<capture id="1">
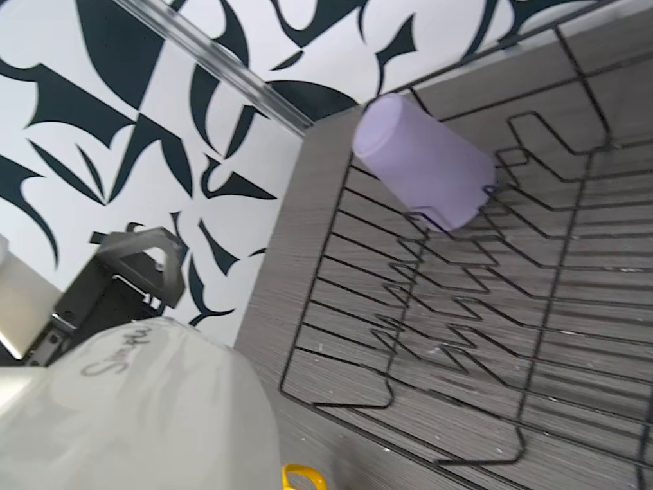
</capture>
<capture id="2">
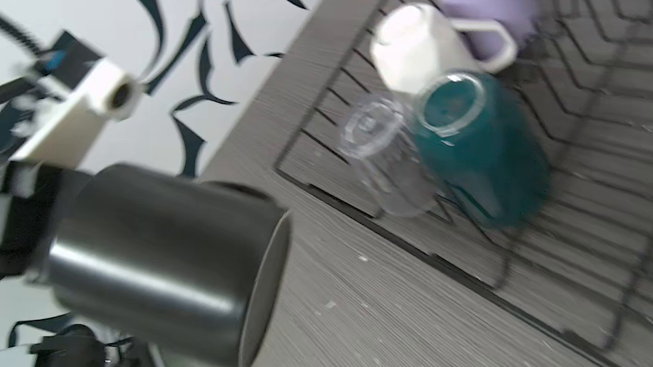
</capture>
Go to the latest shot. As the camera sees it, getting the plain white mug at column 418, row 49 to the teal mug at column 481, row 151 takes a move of 2 centimeters right, 8 centimeters down and 7 centimeters back.
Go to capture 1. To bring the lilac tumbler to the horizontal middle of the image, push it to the left.
